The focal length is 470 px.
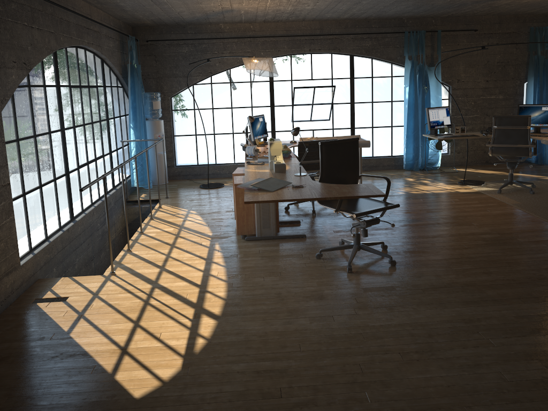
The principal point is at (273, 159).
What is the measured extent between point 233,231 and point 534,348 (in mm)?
3019

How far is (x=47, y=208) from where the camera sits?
16.6 metres

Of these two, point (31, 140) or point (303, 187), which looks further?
point (31, 140)

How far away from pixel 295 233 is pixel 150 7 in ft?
11.0

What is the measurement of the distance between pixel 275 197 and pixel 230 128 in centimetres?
1922

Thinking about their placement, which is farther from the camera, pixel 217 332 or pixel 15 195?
pixel 15 195

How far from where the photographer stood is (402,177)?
24.3 feet

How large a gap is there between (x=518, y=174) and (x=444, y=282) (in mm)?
4630

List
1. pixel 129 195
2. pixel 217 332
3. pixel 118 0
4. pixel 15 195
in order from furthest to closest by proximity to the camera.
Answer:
pixel 15 195 → pixel 129 195 → pixel 118 0 → pixel 217 332

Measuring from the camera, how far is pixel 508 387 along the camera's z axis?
230cm

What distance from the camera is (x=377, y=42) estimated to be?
7.79m

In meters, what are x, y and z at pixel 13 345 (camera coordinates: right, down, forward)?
(-1.57, 1.12, 2.86)

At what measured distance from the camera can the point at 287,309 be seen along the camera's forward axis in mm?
3182

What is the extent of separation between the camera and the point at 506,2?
6522 millimetres

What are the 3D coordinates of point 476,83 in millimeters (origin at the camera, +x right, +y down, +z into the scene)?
(3427, -1283, 7991)

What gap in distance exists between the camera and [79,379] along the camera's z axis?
8.18 feet

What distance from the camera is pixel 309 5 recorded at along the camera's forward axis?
20.2 ft

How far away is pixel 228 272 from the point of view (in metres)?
3.87

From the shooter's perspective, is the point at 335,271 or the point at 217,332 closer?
the point at 217,332

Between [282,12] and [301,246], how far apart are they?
3672 mm

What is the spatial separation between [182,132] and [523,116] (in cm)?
1914

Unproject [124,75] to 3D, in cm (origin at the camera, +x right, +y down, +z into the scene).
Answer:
(-220, -124, 697)

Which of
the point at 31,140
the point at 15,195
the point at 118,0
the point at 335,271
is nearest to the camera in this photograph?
the point at 335,271
